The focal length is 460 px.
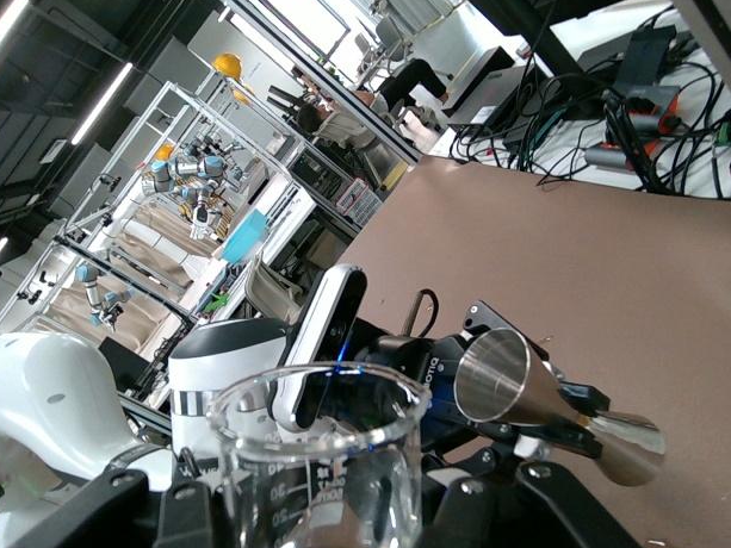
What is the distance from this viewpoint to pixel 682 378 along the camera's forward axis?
43.7 cm

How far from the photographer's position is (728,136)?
0.552 m

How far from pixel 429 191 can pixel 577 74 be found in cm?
49.5

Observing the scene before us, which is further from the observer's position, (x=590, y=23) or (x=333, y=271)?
(x=590, y=23)

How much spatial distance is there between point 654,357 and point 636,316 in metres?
0.059

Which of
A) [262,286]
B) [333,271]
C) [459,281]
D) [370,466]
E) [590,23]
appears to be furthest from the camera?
[262,286]

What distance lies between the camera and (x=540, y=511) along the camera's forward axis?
0.095m

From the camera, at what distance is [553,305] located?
0.626 metres

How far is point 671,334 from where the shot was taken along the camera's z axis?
470 mm

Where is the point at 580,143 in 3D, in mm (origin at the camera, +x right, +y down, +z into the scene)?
(381, -232, 808)

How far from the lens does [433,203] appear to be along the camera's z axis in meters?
1.152

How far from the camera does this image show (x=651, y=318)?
498 millimetres

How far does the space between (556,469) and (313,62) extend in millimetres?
1347

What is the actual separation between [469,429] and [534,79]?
1000 mm

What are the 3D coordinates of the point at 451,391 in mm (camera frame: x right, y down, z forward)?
(43, 59, 230)

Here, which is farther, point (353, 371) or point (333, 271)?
point (333, 271)

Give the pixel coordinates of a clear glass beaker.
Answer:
[318,469]

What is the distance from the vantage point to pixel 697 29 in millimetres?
262
